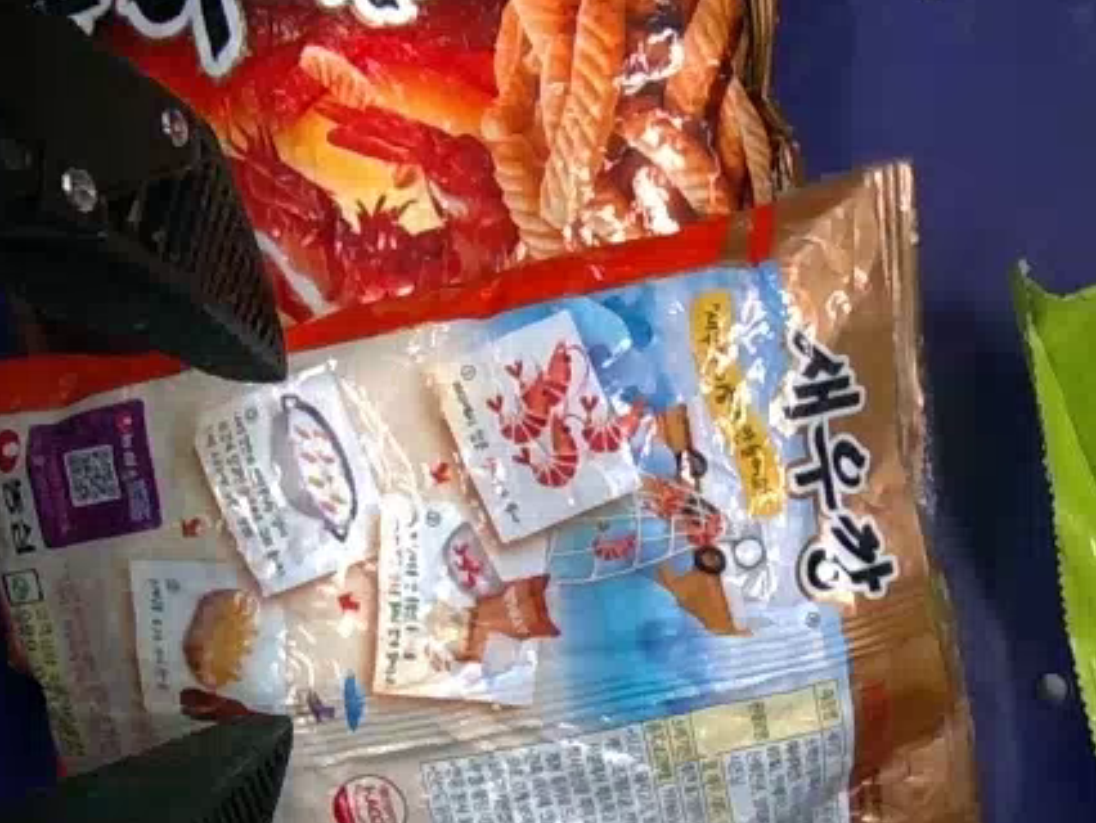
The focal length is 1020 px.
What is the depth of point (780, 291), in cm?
20.0
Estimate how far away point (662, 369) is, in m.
0.198
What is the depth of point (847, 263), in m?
0.202
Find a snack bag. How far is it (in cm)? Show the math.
Pixel: (629, 711)
Opposite edges: (55, 729), (927, 550)
Size in pixels = √((927 − 55)² + (729 − 550)²) = 890 px
Real size ≈ 18.9 cm
Distance = focal length × real size ÷ size in pixels = 1020 × 18.9 ÷ 890 = 21.7 cm
